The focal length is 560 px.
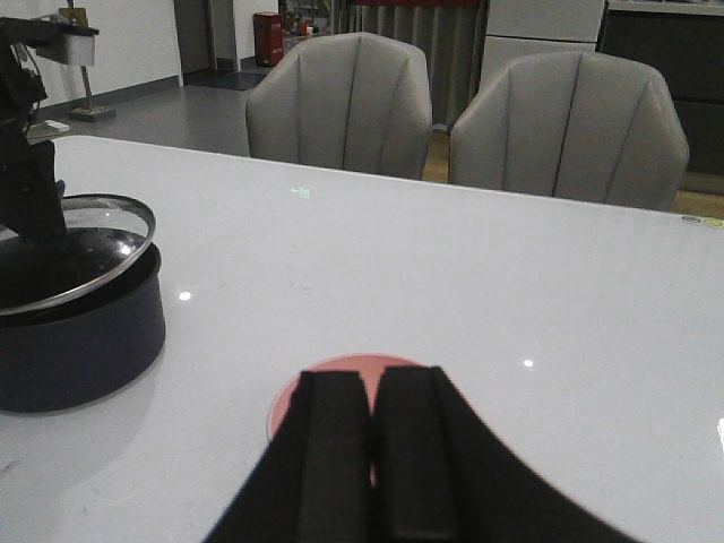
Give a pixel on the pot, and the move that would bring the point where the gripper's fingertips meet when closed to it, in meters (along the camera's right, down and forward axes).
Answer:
[79, 341], offset (-0.208, 0.029, 0.297)

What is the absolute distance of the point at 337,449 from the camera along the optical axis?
0.084 m

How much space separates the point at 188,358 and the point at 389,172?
0.958 metres

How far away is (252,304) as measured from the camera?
584 mm

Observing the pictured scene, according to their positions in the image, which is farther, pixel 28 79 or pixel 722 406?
pixel 722 406

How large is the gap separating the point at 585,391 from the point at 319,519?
461 millimetres

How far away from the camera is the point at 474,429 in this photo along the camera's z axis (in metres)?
0.090

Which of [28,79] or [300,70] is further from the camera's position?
[300,70]

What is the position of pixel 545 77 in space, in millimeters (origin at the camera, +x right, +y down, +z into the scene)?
(417, -404, 1252)

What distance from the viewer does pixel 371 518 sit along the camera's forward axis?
0.075 m

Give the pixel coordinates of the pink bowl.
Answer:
(351, 363)

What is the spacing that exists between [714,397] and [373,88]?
109.0 centimetres

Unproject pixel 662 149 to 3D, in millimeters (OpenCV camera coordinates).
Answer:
(600, -214, 1110)

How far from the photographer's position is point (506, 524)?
0.223 ft

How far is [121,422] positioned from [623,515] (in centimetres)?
36.4

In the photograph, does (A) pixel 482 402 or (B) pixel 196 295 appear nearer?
(A) pixel 482 402

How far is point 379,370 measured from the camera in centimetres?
42.9

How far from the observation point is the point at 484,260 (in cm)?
68.9

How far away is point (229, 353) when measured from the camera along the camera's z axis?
0.509m
